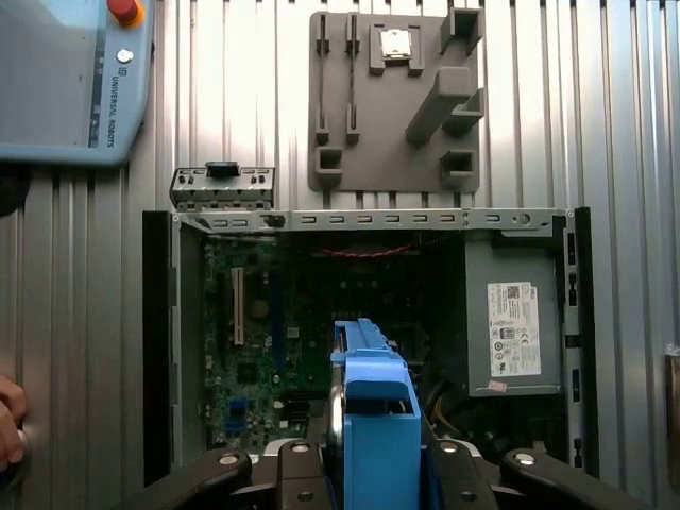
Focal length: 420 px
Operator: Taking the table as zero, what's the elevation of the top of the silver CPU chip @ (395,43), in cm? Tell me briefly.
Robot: Its top is 1.9 cm up.
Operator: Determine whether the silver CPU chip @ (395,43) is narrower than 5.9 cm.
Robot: yes
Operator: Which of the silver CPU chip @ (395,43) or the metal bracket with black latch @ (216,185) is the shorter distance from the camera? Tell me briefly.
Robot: Closer: the metal bracket with black latch
